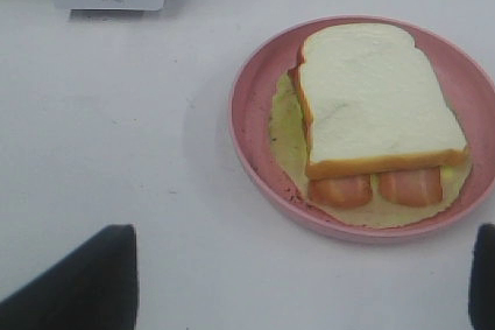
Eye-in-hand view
Taken left-right from the claw, the pink plate @ <481, 96> is located 5.6 inches to the right.
The along-axis distance from the fingertips to the pink plate @ <481, 96> works out to 12.8 inches.
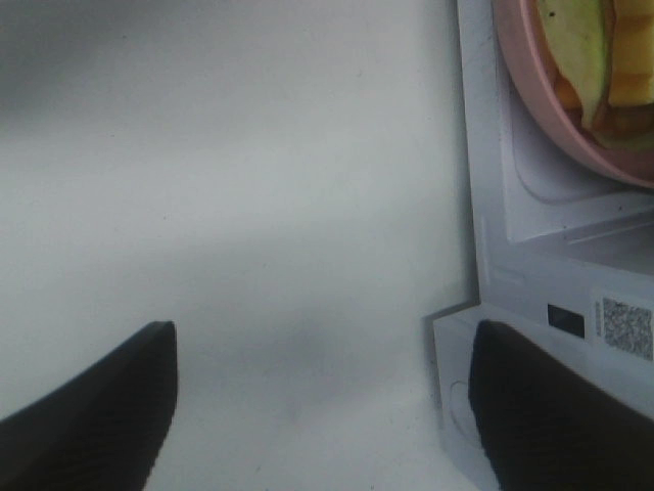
Taken left-right from the claw, the sandwich @ <604, 60> is located 5.4 inches to the right.
The along-axis distance from the fingertips to the sandwich @ <604, 60> works out to 6.1 inches.
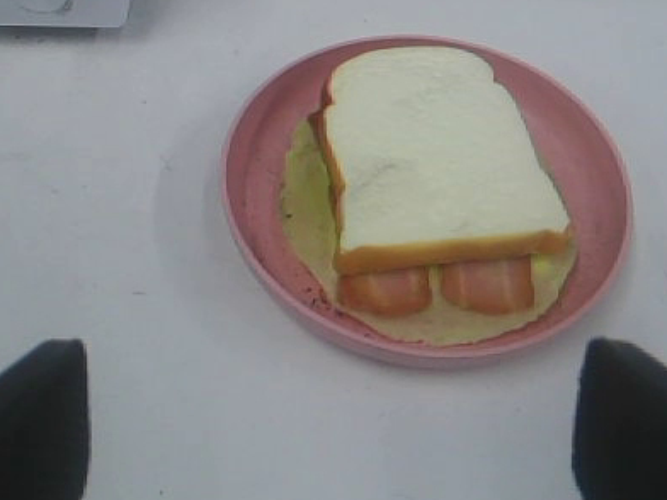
Taken left-right from the claw, the sandwich @ <439, 170> is located 2.1 inches to the right.
The along-axis distance from the fingertips to the pink plate @ <259, 189> works out to 12.1 inches.
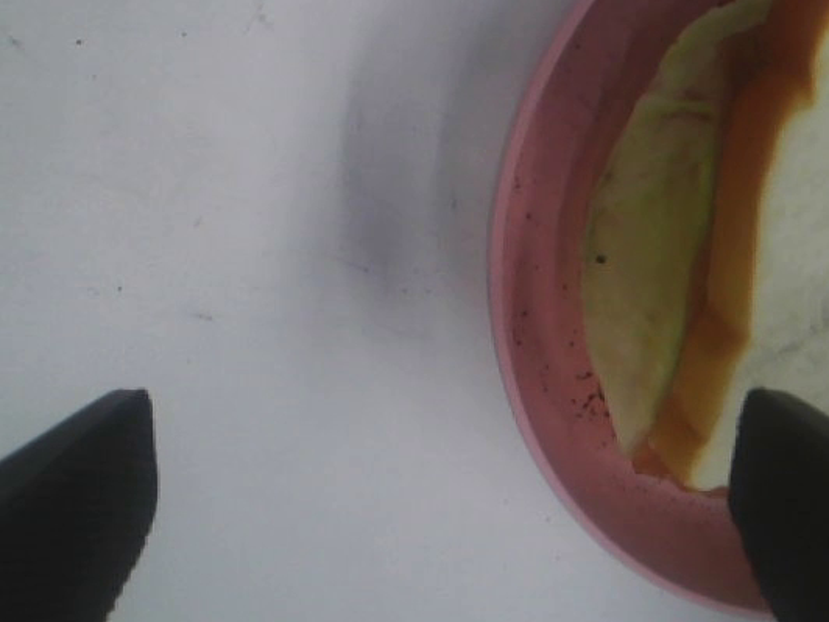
Taken left-right from the claw, the round pink plate @ <533, 290> is located 1.0 inches to the right.
The along-axis distance from the fingertips to the sandwich @ <825, 212> works out to 2.6 inches.
